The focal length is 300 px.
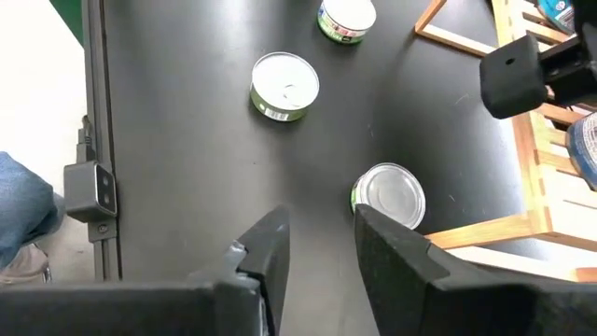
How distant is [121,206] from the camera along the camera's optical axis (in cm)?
31.4

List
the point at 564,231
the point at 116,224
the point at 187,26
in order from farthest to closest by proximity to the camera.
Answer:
the point at 187,26 → the point at 116,224 → the point at 564,231

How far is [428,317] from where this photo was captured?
63 millimetres

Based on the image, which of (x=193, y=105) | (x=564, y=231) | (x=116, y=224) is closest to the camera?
(x=564, y=231)

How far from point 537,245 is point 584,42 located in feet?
1.129

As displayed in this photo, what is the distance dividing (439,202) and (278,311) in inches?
15.34

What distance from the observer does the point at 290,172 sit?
1.227 feet

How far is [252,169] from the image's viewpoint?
1.193 feet

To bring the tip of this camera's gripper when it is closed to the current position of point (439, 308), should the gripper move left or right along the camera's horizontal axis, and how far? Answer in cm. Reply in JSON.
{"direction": "right", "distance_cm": 1.7}

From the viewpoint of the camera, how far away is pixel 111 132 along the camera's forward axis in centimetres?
34.0

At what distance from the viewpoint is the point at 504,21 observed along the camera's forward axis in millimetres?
315

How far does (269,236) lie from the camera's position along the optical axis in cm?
7.8

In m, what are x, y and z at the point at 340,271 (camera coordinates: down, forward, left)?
(0.118, 0.345, -0.051)

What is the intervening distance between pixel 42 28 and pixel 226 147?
1.126m

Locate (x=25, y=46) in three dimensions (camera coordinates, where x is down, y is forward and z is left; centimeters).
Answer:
(-40.4, 100.1, 90.2)

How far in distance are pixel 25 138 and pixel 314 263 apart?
1005 millimetres

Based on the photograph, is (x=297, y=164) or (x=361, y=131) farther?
(x=361, y=131)

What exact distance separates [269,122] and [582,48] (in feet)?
0.973

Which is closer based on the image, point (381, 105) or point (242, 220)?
point (242, 220)

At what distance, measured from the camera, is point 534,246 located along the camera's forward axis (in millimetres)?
423

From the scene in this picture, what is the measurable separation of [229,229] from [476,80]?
0.482 meters

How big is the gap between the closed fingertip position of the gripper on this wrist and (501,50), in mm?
231

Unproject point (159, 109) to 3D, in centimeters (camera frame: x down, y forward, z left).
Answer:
(-6.9, 36.2, 16.5)

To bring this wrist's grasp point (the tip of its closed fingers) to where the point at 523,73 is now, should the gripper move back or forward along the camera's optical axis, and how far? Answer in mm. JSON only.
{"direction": "forward", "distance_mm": 104}

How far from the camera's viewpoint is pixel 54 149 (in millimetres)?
892

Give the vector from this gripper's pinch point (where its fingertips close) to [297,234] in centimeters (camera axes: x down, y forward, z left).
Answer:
(5.9, 23.9, 1.0)

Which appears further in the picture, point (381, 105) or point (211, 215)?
point (381, 105)
